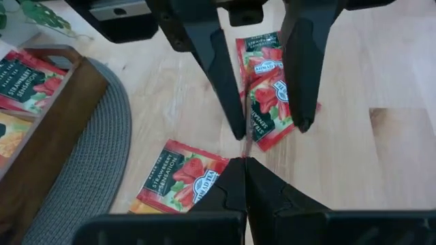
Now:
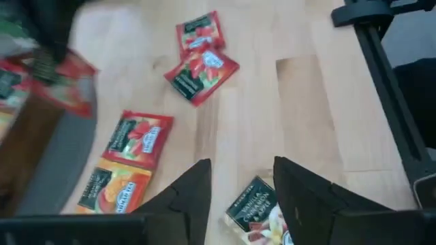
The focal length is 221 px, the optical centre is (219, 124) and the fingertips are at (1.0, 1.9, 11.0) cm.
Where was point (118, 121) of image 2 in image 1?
[161, 152]
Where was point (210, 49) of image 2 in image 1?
[283, 79]
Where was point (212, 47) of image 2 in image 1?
[285, 77]
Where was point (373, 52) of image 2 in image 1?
out of view
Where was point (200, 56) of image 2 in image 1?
[271, 85]
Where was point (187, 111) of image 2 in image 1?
[252, 155]
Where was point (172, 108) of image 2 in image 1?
[231, 148]
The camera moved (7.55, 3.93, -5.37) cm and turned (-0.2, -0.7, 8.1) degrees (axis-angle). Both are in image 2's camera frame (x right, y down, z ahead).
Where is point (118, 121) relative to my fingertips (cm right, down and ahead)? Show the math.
Same point in image 1: (161, 152)
Lens distortion: small
Corrected for the turn = (161, 152) rotated by (0.2, 0.7, -8.1) degrees = (168, 159)
Disparity in x = 168 - 118 = 50 px
Pixels from centre = 168 - 219 = -51 px
Depth = (focal length * move right - pixels from centre * move ahead) / disparity = (221 * 7.55 - (-51) * (-5.37)) / 50 = (1668.55 - 273.87) / 50 = 1394.68 / 50 = 27.9 cm
Right of the camera = (x - centre x) * depth / focal length = (118 - 219) * 27.9 / 221 = -12.8 cm
Down from the camera = (y - centre y) * depth / focal length = (121 - 124) * 27.9 / 221 = -0.4 cm
From the fingertips = (right, down, depth) - fingertips = (-12.8, -0.4, 27.9) - (1.0, 1.9, 11.0) = (-13.8, -2.3, 16.9) cm
Between the fingers? no
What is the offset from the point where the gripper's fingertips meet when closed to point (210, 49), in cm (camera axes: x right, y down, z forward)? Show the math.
Same point in image 1: (283, 79)
Lens distortion: small
Corrected for the turn = (283, 79) rotated by (0.2, 0.7, -8.1) degrees = (279, 69)
Disparity in x = 279 - 210 = 69 px
Pixels from centre = 279 - 219 = 60 px
Depth = (focal length * move right - pixels from centre * move ahead) / disparity = (221 * 7.55 - 60 * (-5.37)) / 69 = (1668.55 - (-322.2)) / 69 = 1990.75 / 69 = 28.9 cm
Right of the camera = (x - centre x) * depth / focal length = (210 - 219) * 28.9 / 221 = -1.2 cm
Down from the camera = (y - centre y) * depth / focal length = (49 - 124) * 28.9 / 221 = -9.8 cm
From the fingertips = (right, down, depth) - fingertips = (-1.2, -9.8, 28.9) - (1.0, 1.9, 11.0) = (-2.2, -11.7, 17.9) cm
Between the fingers? no
